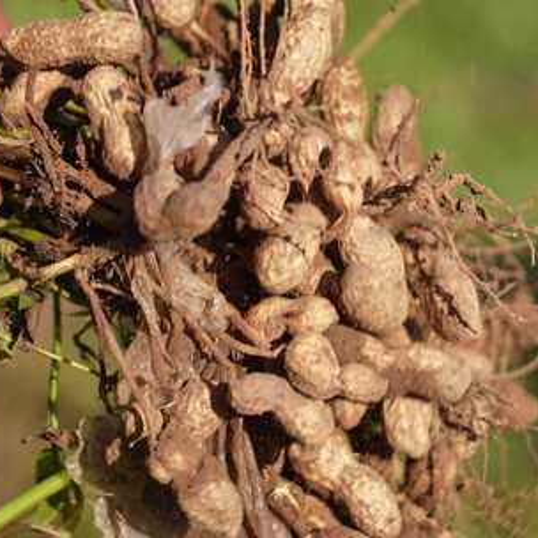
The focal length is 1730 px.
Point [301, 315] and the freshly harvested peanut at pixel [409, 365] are 30 mm apart.
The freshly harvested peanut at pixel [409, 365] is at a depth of 418 mm.
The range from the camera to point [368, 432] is 438 mm.
